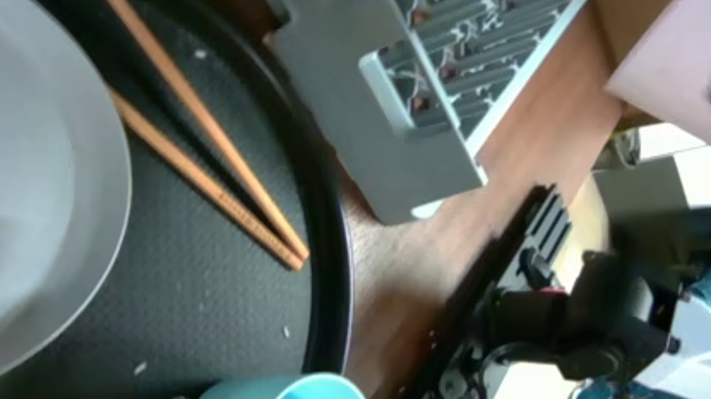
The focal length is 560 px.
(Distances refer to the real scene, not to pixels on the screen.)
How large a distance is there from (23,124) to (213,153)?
96 mm

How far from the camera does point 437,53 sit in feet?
1.600

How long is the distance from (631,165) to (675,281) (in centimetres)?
230.4

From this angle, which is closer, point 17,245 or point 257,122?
point 17,245

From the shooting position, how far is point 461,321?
47.4 cm

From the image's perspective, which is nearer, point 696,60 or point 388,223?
point 696,60

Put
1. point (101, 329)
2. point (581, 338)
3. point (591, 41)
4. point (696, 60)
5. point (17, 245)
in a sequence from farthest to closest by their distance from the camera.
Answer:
point (591, 41) → point (581, 338) → point (101, 329) → point (17, 245) → point (696, 60)

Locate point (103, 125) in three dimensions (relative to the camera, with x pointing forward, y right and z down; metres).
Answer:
(0.288, -0.124, -0.036)

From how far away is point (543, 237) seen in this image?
0.576m

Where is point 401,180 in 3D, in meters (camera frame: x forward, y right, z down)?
(0.397, 0.034, -0.013)

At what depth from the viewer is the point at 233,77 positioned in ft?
1.178

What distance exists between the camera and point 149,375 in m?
0.301

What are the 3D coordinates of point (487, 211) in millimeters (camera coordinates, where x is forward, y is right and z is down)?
(545, 132, 12)

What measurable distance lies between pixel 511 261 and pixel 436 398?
0.508 ft

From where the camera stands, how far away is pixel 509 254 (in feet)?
1.730

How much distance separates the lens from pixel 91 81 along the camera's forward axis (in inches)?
11.17

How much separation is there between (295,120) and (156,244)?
0.121m

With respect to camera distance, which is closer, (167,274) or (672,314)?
(167,274)

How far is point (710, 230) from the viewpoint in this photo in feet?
7.745

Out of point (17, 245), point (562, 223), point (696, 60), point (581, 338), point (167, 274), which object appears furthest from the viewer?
point (562, 223)

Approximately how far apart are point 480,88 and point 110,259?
36.8 centimetres

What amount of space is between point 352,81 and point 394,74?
0.029 m

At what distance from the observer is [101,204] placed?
286 millimetres
